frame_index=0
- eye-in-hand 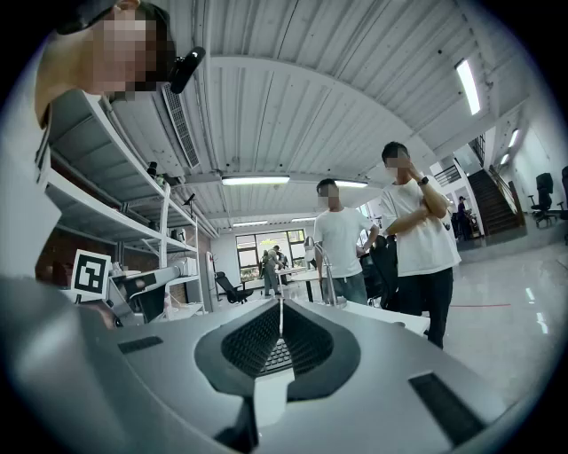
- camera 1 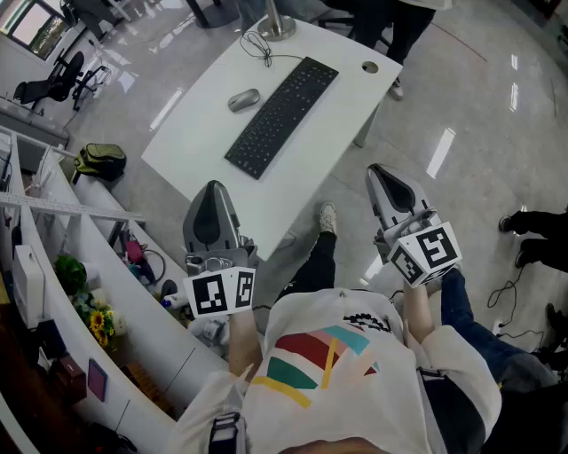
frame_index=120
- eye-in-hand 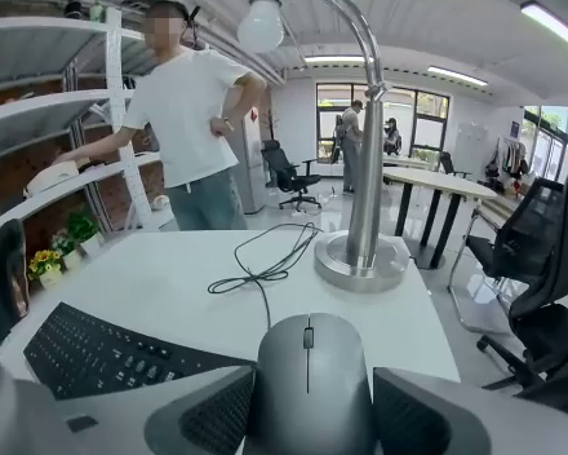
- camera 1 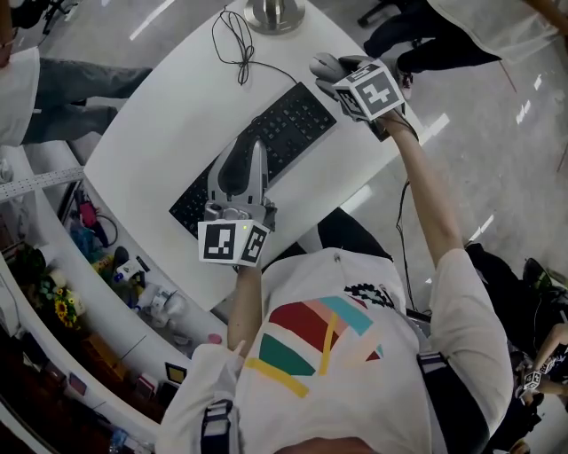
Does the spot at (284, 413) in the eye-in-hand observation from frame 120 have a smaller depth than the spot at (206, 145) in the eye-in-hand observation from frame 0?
Yes
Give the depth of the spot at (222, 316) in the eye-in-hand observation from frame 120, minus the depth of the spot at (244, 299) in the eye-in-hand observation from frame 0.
-8.8 ft
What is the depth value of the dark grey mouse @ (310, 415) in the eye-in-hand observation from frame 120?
0.2 ft
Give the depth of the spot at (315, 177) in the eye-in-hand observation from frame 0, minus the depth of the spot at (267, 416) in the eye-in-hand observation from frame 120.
9.6 ft
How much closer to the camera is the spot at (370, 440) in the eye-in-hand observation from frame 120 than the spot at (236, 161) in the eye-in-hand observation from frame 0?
7.0 ft
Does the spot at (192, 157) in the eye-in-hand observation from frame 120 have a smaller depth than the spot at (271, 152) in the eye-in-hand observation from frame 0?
Yes
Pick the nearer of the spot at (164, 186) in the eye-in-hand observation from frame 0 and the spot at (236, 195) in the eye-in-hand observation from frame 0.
The spot at (164, 186) in the eye-in-hand observation from frame 0
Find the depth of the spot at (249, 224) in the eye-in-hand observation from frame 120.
8.9 ft
